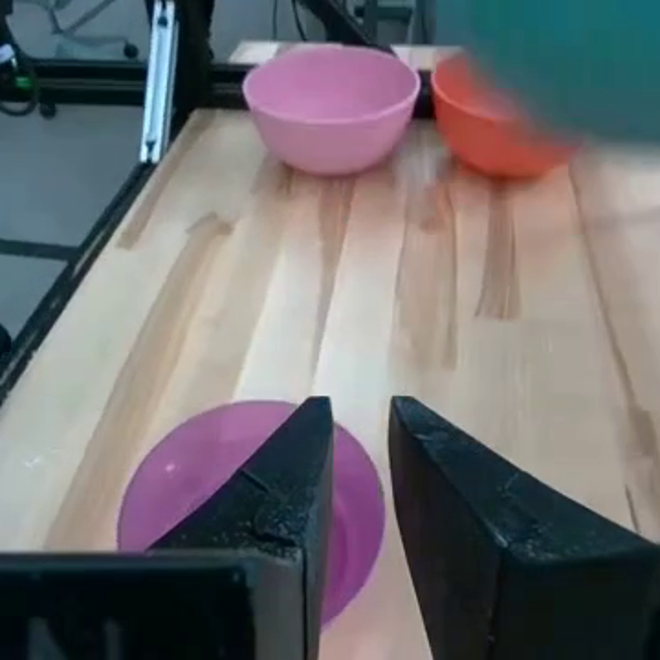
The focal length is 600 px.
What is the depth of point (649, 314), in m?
0.401
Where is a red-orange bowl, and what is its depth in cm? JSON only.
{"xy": [499, 145], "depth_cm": 47.4}
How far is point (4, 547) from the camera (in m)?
0.301
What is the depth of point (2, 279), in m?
1.736
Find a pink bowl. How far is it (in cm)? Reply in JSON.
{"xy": [329, 92], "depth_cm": 56.8}
